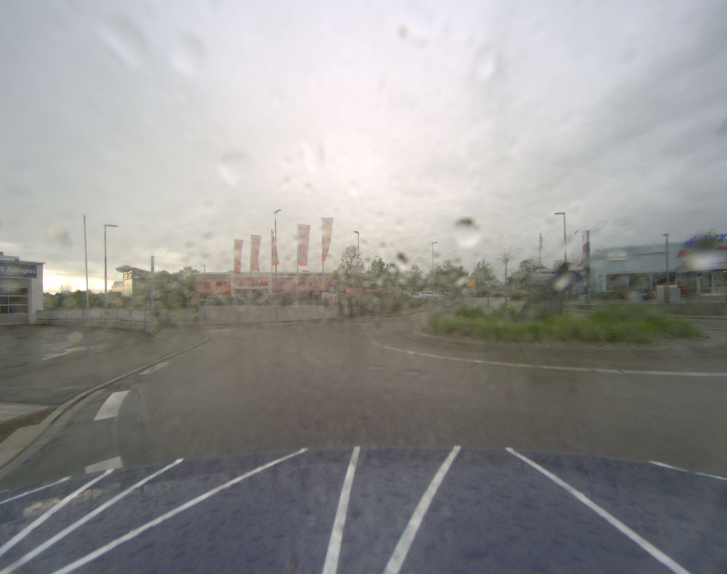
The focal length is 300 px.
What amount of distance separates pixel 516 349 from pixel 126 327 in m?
20.6

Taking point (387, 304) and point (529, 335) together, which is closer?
point (529, 335)

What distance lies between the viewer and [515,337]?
27.8 feet

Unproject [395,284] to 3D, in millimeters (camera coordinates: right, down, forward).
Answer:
(6677, -572, 61894)

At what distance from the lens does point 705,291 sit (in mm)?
29420

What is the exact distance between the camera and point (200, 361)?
344 inches

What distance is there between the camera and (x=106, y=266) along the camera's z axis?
20.7m

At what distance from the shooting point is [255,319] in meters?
34.4

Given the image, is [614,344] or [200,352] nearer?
[614,344]

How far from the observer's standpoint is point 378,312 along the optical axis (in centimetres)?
2860

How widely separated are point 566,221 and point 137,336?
3161cm

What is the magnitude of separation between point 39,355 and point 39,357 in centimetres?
16

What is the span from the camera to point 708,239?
106ft

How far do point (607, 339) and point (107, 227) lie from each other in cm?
2855

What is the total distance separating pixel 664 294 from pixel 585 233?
6945mm

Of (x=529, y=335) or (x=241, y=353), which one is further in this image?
(x=241, y=353)

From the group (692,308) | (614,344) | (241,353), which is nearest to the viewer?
(614,344)

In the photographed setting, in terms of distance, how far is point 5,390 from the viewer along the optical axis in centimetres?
574

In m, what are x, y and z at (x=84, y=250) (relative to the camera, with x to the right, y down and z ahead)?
(-18.09, -2.38, 18.98)

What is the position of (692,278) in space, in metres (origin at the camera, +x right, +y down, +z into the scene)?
(33.40, -0.83, 30.77)

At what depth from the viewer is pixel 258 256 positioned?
1414 inches

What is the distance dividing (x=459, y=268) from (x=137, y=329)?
47377 mm

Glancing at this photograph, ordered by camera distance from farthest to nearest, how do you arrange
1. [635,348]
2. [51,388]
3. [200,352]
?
[200,352] > [635,348] > [51,388]
